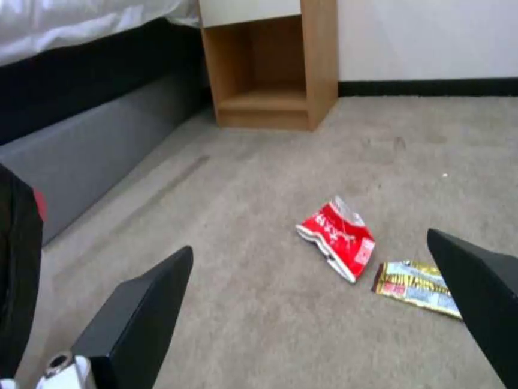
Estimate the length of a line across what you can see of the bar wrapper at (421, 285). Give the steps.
Physical size: about 6.8 cm
Opposite edges: (416, 305), (428, 265)
Size in the image = sqrt((428 - 416)^2 + (305 - 265)^2) = 42 px
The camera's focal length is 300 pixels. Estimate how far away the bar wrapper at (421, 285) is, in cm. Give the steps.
Depth = focal length * physical size / size in the image = 300 * 6.8 / 42 = 48.6 cm
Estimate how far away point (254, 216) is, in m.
0.68
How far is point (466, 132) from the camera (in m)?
0.85
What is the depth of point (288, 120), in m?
1.03
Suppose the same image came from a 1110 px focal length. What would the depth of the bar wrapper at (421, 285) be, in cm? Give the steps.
Depth = focal length * physical size / size in the image = 1110 * 6.8 / 42 = 179.7 cm
